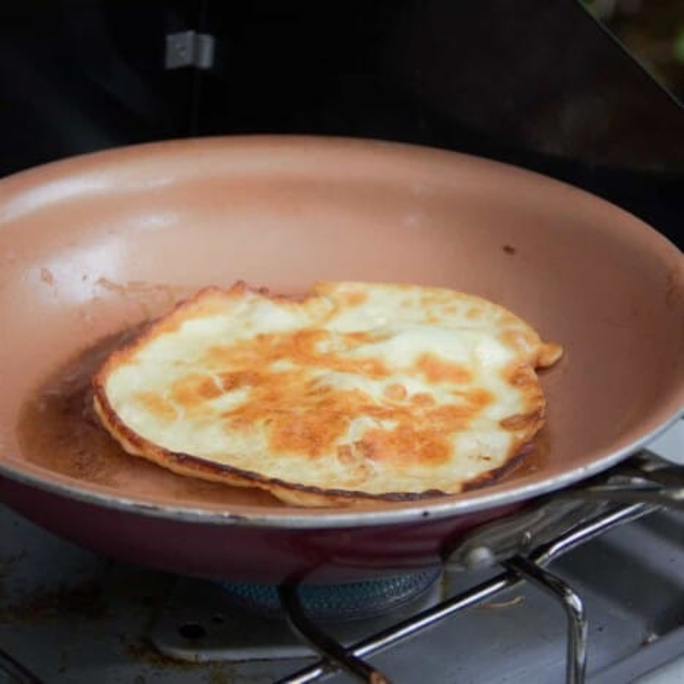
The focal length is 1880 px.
Given the stove burner at (336, 597) and the spot at pixel (370, 8), the farther one from the lens is the spot at pixel (370, 8).
A string stretched from the stove burner at (336, 597) to the spot at pixel (617, 103) would measure 25.7 cm.
In the real scene, the spot at pixel (677, 79) and the spot at pixel (621, 76) are separated by 2.4 cm, point to point.
The spot at pixel (677, 79) appears at a camera distance of 79.9 cm.
